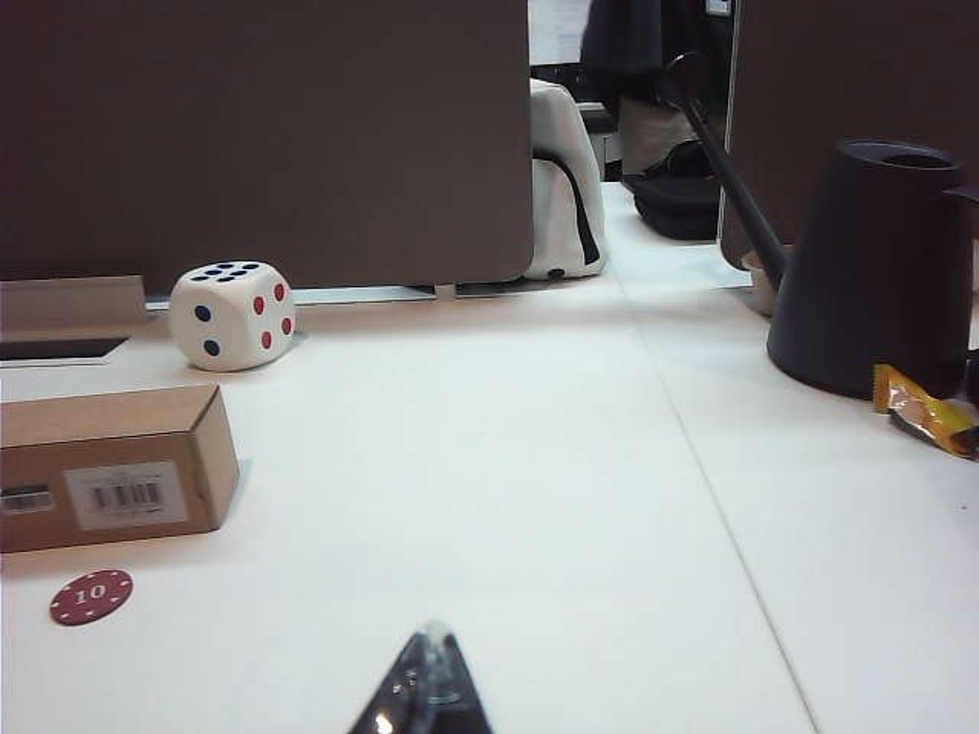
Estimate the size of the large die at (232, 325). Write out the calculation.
Real size ≈ 10.4 cm
Edges: (232, 262), (232, 370)
Size in the image = 370 - 262 = 108 px
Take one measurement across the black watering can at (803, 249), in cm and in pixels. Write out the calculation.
Real size ≈ 16.4 cm
Edges: (768, 338), (847, 139)
Size in the image = √((847 - 768)² + (338 - 139)²) = 214 px
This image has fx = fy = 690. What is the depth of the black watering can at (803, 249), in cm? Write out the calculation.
Depth = focal length · real size / size in the image = 690 · 16.4 / 214 = 52.9 cm
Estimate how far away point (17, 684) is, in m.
0.31
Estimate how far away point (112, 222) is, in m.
0.75
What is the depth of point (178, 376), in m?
0.62
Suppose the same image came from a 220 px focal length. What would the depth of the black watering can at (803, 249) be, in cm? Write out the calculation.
Depth = focal length · real size / size in the image = 220 · 16.4 / 214 = 16.9 cm
